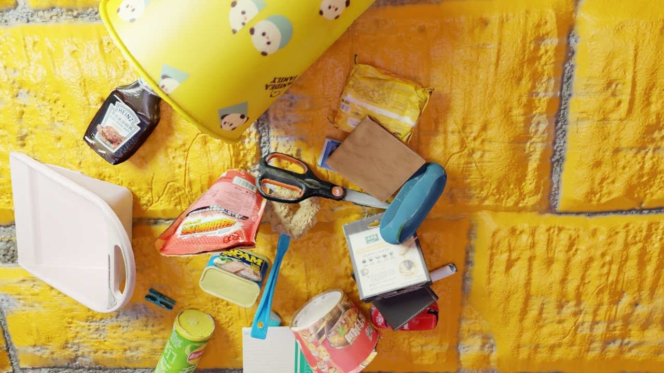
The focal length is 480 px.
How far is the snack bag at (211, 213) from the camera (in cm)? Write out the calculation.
Edge pixels: (165, 255), (248, 173)
True span across the view ≈ 17.0 cm
Span in pixels = sqrt((248 - 165)^2 + (255 - 173)^2) = 117 px
Distance from the camera = focal length * true span / span in pixels = 480 * 17.0 / 117 = 69.7 cm
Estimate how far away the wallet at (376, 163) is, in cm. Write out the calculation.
Edge pixels: (345, 138), (403, 184)
True span across the view ≈ 11.1 cm
Span in pixels = sqrt((403 - 345)^2 + (184 - 138)^2) = 74 px
Distance from the camera = focal length * true span / span in pixels = 480 * 11.1 / 74 = 72.0 cm
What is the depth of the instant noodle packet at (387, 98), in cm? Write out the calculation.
Edge pixels: (343, 89), (417, 122)
True span across the view ≈ 12.0 cm
Span in pixels = sqrt((417 - 343)^2 + (122 - 89)^2) = 81 px
Distance from the camera = focal length * true span / span in pixels = 480 * 12.0 / 81 = 71.1 cm
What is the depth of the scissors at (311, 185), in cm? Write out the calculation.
Edge pixels: (258, 167), (385, 209)
True span across the view ≈ 21.1 cm
Span in pixels = sqrt((385 - 258)^2 + (209 - 167)^2) = 134 px
Distance from the camera = focal length * true span / span in pixels = 480 * 21.1 / 134 = 75.6 cm
